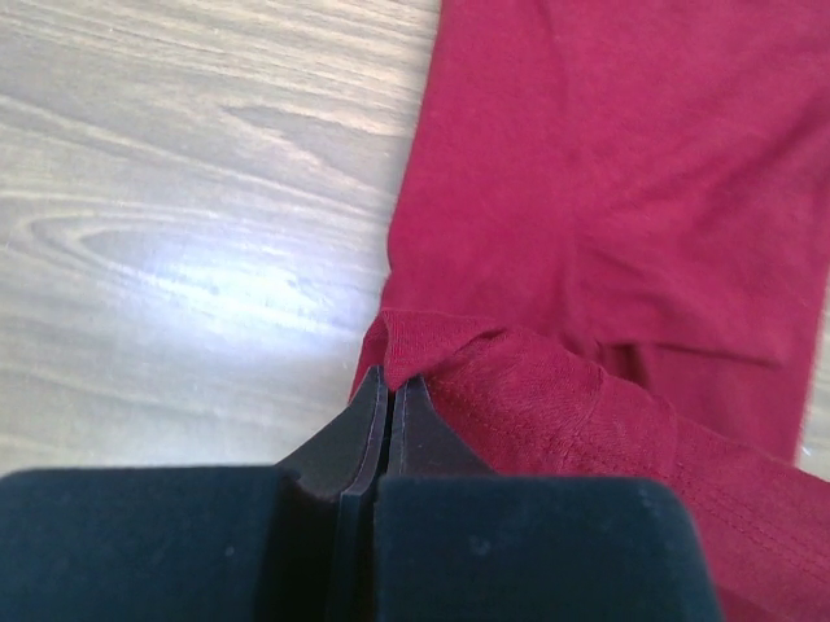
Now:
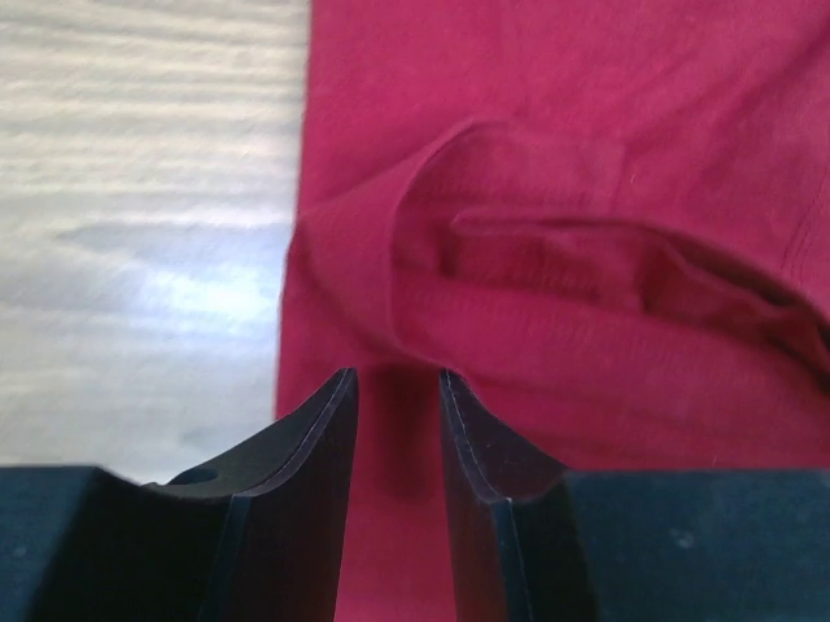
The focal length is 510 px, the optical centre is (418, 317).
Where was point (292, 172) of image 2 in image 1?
[415, 101]
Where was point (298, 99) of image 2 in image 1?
[430, 50]
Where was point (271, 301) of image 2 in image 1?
[381, 191]
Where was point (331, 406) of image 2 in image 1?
on the gripper
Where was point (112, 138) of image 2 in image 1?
[285, 46]
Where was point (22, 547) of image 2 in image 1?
on the gripper
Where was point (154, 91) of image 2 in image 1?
[324, 21]
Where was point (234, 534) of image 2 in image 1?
on the gripper
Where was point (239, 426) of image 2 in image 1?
[336, 282]
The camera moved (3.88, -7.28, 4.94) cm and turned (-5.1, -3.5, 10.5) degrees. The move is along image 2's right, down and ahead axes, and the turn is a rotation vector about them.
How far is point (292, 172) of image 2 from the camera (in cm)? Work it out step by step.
In image 1: (415, 101)
Lens distortion: small
Corrected for the turn = (415, 101) rotated by (5.1, 3.5, -10.5) degrees = (401, 47)
Disparity in y = 47 − 172 = -125 px
Pixels from centre = 47 − 317 = -270 px
Depth = (focal length × move down − pixels from centre × move ahead) ÷ disparity = (510 × (-7.28) − (-270) × 4.94) ÷ (-125) = (-3712.8 − (-1333.8)) ÷ (-125) = -2379 ÷ (-125) = 19.0 cm
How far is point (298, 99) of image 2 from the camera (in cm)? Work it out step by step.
In image 1: (430, 50)
Lens distortion: small
Corrected for the turn = (430, 50) rotated by (5.1, 3.5, -10.5) degrees = (407, -11)
Disparity in y = -11 − 99 = -110 px
Pixels from centre = -11 − 317 = -328 px
Depth = (focal length × move down − pixels from centre × move ahead) ÷ disparity = (510 × (-7.28) − (-328) × 4.94) ÷ (-110) = (-3712.8 − (-1620.32)) ÷ (-110) = -2092.48 ÷ (-110) = 19.0 cm
